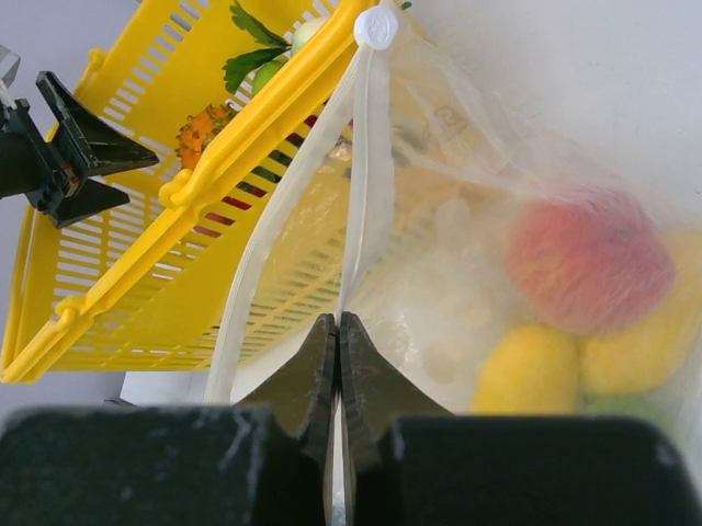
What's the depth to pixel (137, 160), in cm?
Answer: Around 46.9 cm
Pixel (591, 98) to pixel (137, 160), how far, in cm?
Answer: Around 41.9 cm
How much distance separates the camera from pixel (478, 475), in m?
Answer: Around 0.030 m
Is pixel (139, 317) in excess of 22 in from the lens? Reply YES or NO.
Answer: NO
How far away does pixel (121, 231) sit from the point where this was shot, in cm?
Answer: Around 54.7 cm
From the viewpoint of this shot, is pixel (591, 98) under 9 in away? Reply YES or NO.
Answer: NO
